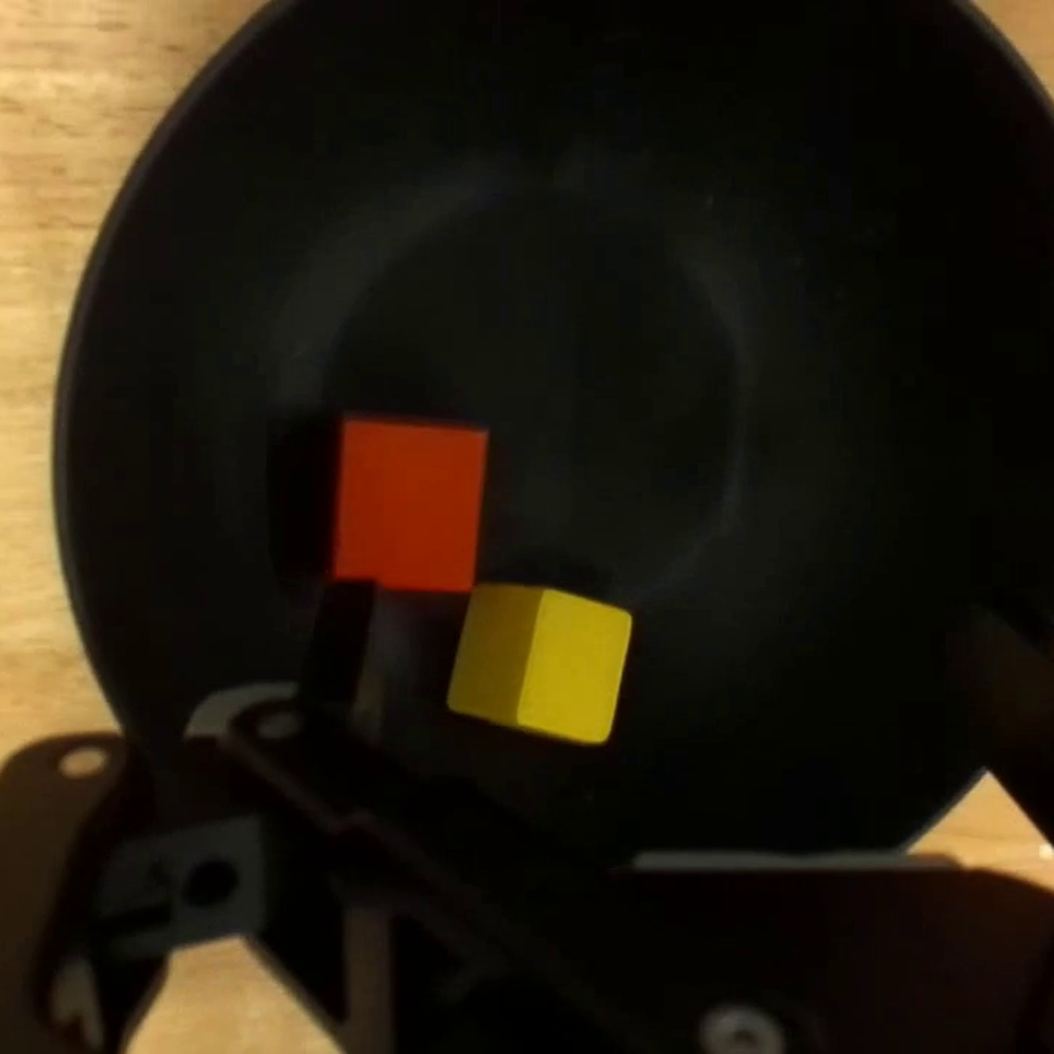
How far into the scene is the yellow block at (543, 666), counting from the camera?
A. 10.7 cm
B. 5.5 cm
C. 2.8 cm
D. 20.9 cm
D.

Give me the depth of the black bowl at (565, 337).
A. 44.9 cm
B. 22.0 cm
B.

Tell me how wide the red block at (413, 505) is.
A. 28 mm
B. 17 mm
A.

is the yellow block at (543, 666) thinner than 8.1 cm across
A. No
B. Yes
B.

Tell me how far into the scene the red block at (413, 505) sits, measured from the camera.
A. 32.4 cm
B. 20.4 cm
B.

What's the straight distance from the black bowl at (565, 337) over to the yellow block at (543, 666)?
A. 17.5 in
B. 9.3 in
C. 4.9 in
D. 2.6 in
D.

